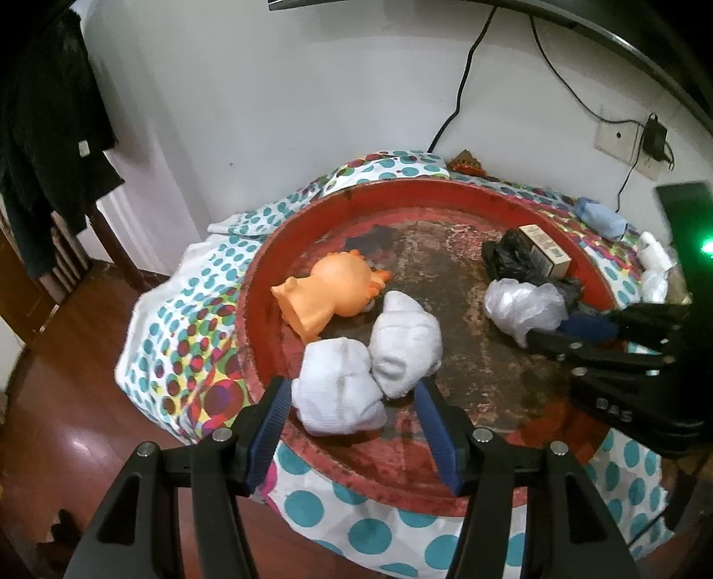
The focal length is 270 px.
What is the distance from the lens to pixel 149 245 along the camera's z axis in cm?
95.0

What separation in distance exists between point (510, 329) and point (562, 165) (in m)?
0.384

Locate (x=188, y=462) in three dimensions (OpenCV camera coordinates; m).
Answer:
(-0.051, 0.048, 0.064)

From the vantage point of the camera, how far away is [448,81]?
0.295 meters

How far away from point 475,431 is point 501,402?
11.0 centimetres

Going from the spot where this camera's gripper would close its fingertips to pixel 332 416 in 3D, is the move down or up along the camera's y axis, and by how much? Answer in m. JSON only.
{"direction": "down", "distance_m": 0.018}

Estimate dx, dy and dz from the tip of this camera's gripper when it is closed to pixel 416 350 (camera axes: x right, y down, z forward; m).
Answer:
(0.036, -0.011, 0.019)

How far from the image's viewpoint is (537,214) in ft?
0.793

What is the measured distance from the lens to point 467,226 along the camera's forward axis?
0.288 metres

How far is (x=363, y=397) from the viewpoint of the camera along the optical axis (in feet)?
0.429

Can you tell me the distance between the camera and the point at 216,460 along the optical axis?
0.062m

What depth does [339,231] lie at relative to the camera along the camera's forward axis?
0.960 ft

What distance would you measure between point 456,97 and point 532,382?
413 millimetres

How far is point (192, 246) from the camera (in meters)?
0.530

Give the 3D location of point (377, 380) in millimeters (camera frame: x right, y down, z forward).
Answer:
(15, 43, 159)

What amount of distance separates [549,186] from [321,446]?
514mm

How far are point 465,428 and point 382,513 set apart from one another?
0.093m

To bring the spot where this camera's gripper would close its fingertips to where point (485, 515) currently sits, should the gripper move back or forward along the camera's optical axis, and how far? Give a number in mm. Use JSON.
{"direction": "back", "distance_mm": 87}

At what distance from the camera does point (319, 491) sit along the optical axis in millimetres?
135

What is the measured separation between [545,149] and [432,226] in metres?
0.286

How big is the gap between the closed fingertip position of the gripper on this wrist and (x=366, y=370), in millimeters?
22

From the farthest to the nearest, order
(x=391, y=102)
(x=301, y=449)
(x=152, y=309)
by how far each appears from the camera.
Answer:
(x=152, y=309) > (x=391, y=102) > (x=301, y=449)

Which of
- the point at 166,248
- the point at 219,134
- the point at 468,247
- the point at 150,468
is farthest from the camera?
the point at 166,248

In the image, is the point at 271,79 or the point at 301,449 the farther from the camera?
the point at 271,79

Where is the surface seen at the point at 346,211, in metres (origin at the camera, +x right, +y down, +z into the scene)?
(-0.006, -0.107, 0.291)

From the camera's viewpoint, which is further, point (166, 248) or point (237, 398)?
point (166, 248)

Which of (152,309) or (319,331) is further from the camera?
(152,309)
